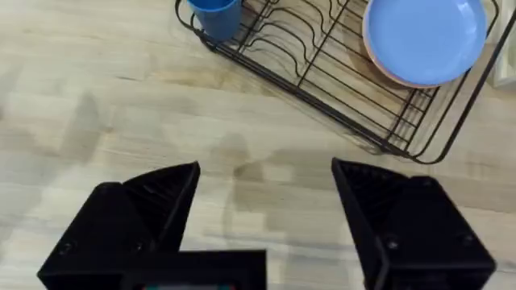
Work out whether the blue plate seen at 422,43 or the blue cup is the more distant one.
the blue plate

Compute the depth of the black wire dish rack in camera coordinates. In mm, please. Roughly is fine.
about 483 mm

